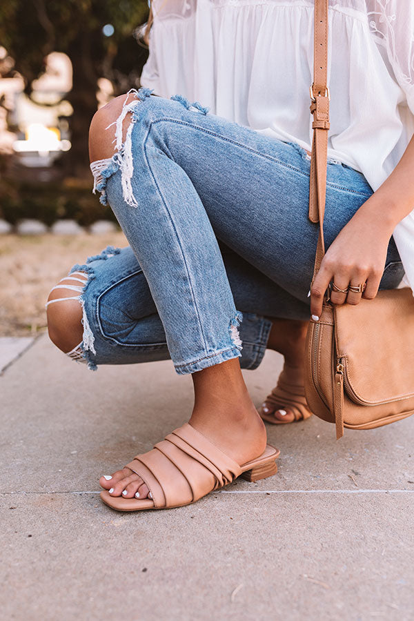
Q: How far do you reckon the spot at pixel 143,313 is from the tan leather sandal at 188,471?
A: It comes to 0.267 m.
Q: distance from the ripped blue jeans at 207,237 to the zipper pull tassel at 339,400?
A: Estimated: 0.277 m.
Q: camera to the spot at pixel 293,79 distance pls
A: Close to 1.264 m.
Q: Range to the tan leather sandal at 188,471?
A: I'd say 1.160 m.
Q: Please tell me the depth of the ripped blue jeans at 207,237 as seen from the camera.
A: The ripped blue jeans at 207,237 sits about 1.161 m away.
